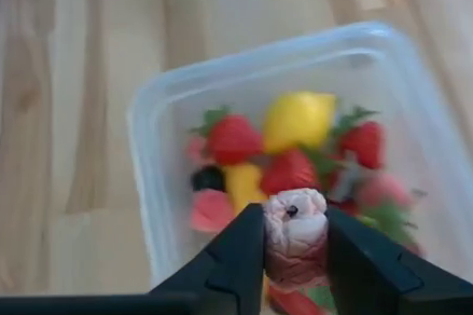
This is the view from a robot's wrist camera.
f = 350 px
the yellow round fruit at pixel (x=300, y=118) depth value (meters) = 0.224
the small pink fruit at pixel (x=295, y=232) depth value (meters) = 0.094
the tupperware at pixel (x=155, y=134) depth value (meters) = 0.212
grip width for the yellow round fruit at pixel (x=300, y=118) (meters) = 0.046
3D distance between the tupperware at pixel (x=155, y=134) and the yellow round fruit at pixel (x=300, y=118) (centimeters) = 8.9
